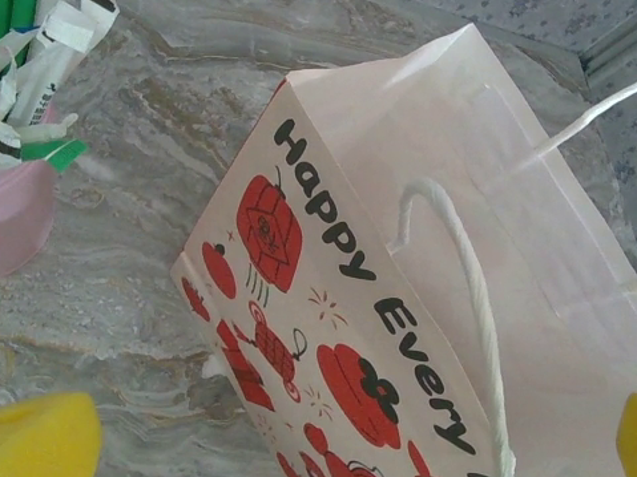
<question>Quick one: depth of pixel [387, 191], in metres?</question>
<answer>About 0.288 m from the camera.</answer>
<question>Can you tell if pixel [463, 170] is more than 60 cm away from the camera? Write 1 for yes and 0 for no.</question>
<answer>0</answer>
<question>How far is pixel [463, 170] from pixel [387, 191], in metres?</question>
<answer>Roughly 0.043 m in a straight line.</answer>
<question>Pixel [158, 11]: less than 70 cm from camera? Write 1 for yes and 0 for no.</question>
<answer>1</answer>
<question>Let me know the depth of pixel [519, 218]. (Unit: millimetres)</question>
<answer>Close to 261 mm.</answer>
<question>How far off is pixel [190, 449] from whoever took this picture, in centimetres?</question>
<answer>37.5 cm from the camera.</answer>
